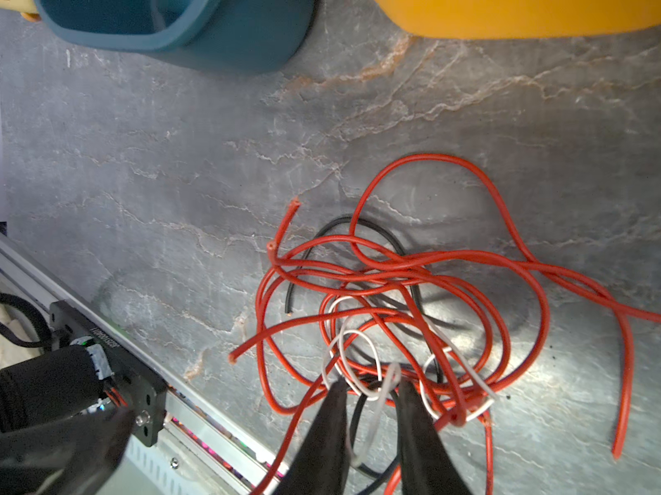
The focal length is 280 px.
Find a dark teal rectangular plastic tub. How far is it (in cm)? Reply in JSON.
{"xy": [206, 35], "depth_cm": 11.8}
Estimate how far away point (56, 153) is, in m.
0.30
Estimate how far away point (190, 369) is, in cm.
24.5
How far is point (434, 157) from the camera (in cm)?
14.0
